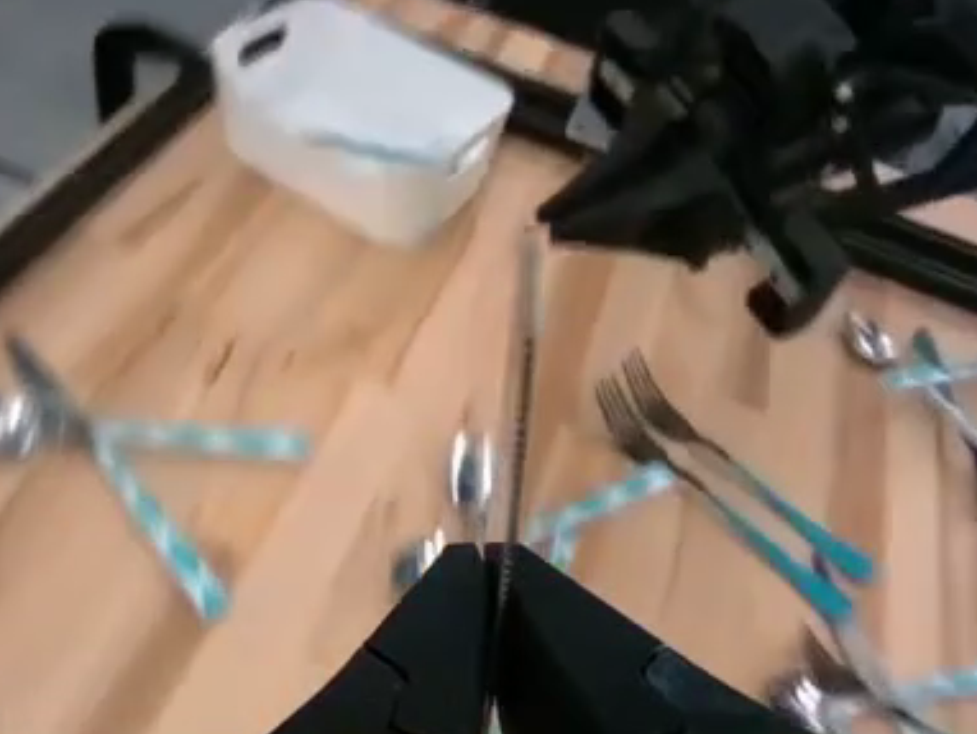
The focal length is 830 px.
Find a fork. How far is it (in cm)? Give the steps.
Position in the image: (653, 405)
Edges: (624, 370), (861, 581)
Size in pixels = sqrt((861 - 624)^2 + (581 - 370)^2) = 317 px
True size: about 19.8 cm
Depth = focal length * true size / size in pixels = 830 * 19.8 / 317 = 51.8 cm
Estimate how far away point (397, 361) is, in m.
0.543
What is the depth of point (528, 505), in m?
0.495
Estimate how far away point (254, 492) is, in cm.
46.5
